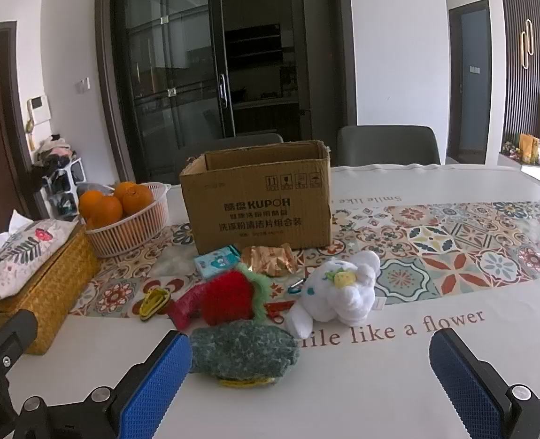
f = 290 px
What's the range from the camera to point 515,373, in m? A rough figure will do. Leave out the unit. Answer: 0.2
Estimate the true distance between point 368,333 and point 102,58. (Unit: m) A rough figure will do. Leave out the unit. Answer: 2.1
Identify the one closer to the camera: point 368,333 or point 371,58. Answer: point 368,333
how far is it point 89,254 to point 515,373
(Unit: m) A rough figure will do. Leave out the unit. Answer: 0.7
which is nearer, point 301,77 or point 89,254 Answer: point 89,254
